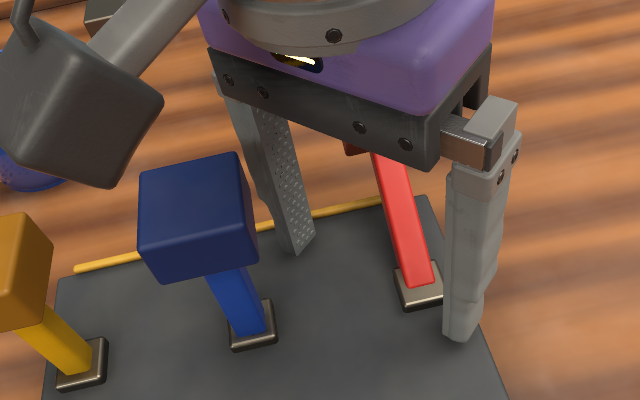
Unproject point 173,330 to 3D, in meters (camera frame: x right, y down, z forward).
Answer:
(-0.069, 0.062, 0.269)

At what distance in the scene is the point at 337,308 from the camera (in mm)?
264

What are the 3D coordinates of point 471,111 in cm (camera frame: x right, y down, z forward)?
(10.2, -6.0, 38.2)

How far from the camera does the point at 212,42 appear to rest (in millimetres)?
177

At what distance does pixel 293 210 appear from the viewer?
26.4 centimetres

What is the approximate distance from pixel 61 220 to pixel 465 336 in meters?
0.269

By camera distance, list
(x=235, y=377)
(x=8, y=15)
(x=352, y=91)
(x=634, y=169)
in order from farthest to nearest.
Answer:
1. (x=8, y=15)
2. (x=634, y=169)
3. (x=235, y=377)
4. (x=352, y=91)

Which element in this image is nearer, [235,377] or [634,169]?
[235,377]

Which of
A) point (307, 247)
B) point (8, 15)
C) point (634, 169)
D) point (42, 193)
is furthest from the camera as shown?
point (8, 15)

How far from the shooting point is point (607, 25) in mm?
420

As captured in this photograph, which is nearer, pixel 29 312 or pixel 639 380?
pixel 29 312

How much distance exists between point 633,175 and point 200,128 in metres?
0.283

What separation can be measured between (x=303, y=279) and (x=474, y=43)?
0.158m

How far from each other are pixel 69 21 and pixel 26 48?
481mm

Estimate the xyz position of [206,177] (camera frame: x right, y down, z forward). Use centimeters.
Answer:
(-3.9, -0.8, 19.5)

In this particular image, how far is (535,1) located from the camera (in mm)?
451

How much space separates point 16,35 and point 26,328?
0.150m

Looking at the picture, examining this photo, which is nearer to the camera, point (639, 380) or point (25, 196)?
point (639, 380)

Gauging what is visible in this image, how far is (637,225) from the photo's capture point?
0.309m

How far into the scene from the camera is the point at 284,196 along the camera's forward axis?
0.832ft

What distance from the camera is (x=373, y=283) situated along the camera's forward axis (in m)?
0.270

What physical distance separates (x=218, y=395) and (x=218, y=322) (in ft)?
0.116

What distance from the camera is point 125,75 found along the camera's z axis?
0.109 metres
